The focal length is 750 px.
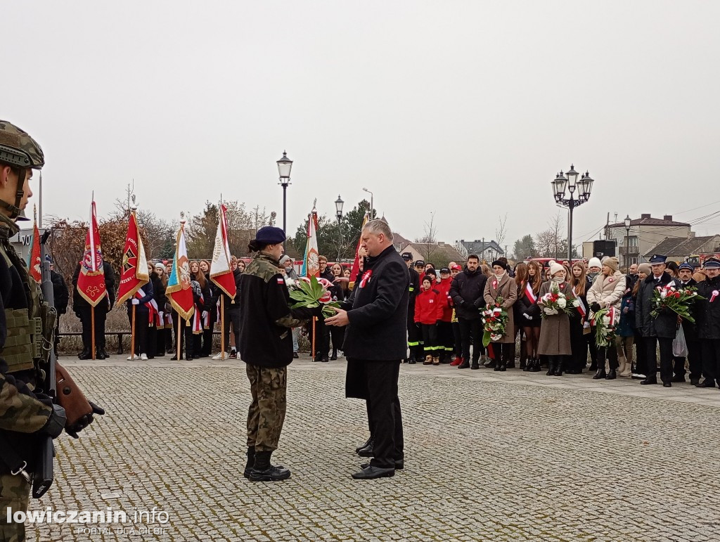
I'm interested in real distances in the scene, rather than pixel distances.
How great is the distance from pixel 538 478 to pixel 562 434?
2.11 metres

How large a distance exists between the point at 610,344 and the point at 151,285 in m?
9.92

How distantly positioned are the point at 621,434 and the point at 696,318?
5.00 metres

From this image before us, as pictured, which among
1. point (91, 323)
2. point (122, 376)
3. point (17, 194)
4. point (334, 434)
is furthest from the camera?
point (91, 323)

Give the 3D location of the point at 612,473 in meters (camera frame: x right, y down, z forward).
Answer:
(2.32, 1.87, 6.89)

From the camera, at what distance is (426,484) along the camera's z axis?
6.53 metres

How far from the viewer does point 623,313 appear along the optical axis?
44.4ft

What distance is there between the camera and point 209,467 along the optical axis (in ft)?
23.2

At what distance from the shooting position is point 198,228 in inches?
2055

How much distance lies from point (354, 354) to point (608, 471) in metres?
2.61

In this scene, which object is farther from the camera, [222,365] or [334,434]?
[222,365]

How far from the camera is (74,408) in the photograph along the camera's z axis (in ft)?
11.5

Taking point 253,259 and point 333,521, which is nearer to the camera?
point 333,521

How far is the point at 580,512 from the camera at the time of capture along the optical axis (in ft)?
18.8

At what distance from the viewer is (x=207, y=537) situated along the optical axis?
514 cm

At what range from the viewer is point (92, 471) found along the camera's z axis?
22.6 feet

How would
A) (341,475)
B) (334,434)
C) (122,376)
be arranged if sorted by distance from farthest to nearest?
(122,376) → (334,434) → (341,475)

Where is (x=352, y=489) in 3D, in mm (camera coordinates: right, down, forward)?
(-63, 1868, 6387)

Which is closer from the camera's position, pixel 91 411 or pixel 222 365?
pixel 91 411

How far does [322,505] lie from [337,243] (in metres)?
47.7

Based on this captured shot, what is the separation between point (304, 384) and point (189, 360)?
4904 mm

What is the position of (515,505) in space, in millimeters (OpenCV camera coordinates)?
(1223, 1846, 5895)

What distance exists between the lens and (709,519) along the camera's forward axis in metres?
5.57
